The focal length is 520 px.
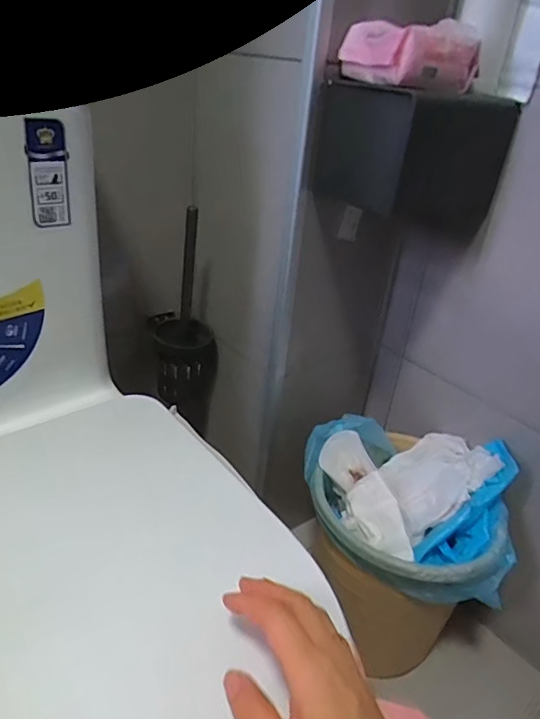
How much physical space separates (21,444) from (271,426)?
0.36 metres

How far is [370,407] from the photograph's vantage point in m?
0.93

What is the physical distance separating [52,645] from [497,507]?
22.24 inches

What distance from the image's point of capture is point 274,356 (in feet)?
2.47

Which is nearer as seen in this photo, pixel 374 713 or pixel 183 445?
pixel 374 713

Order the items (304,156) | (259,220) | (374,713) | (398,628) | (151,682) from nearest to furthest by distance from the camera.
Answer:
(374,713), (151,682), (304,156), (259,220), (398,628)

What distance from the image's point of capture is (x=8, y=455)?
0.57m

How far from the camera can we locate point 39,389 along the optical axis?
58.8 cm

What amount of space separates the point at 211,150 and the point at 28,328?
0.36m

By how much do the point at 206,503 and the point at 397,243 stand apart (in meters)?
0.49

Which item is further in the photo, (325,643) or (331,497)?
(331,497)

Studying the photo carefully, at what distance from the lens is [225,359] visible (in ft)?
2.77

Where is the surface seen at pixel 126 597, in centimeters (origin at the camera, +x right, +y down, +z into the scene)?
(-15.8, 26.2, 56.8)

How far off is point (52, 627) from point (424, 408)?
0.62 m

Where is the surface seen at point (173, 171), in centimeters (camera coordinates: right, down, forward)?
(-14.3, -27.9, 76.5)

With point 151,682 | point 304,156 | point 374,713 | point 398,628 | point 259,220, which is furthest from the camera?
point 398,628

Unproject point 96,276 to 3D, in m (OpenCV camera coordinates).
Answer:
(-0.200, -0.096, 0.597)

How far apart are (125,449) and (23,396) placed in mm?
128

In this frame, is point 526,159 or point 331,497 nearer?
point 526,159

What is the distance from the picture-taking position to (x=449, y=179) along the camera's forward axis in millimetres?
726

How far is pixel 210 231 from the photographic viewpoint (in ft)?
2.58

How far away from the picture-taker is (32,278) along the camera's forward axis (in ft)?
1.77

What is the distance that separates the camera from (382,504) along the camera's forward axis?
0.69 m
